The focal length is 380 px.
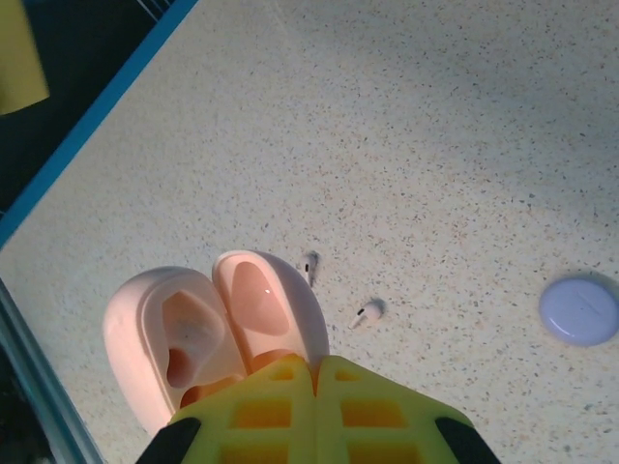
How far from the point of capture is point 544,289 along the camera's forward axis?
0.295 m

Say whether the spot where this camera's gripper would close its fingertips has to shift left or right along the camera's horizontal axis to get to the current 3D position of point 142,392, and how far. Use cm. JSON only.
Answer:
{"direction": "left", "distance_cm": 4.0}

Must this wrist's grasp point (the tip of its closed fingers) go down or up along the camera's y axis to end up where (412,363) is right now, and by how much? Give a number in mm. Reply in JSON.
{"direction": "down", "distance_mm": 71}

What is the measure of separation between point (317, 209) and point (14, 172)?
559 millimetres

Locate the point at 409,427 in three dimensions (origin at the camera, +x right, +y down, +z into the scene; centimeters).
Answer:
(1.6, 3.1, 6.1)

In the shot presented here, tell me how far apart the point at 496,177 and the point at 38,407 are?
56.3 centimetres

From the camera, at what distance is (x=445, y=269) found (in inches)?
12.93

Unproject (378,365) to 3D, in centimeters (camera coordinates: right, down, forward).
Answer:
(5.8, 11.1, 32.1)

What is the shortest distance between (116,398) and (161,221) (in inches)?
8.23

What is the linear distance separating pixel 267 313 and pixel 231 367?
0.018 metres

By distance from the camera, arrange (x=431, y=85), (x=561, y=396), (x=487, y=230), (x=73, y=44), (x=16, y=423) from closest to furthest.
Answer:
1. (x=561, y=396)
2. (x=487, y=230)
3. (x=431, y=85)
4. (x=16, y=423)
5. (x=73, y=44)

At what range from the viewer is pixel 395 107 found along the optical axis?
0.407 meters

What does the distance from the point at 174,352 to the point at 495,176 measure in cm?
33.1

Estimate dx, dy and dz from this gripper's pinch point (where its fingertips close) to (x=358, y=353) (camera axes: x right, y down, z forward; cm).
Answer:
(4.0, 6.8, 23.8)

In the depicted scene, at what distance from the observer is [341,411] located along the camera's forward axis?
0.066 m

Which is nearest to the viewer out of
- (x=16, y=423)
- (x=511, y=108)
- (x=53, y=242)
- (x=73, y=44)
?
(x=511, y=108)

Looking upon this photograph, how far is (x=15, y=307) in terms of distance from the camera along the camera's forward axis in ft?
1.746

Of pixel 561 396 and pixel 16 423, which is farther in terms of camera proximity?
pixel 16 423

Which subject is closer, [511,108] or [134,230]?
[511,108]

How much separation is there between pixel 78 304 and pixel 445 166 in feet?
1.544

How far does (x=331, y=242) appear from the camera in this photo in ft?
1.244

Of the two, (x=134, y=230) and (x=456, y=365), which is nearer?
(x=456, y=365)

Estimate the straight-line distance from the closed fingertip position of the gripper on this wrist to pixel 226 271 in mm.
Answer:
34

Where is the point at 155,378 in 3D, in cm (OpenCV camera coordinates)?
(-3.4, 3.1, 8.3)

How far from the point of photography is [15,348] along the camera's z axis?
19.29 inches

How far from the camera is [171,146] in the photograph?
52.4 cm

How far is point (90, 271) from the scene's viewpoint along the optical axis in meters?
0.498
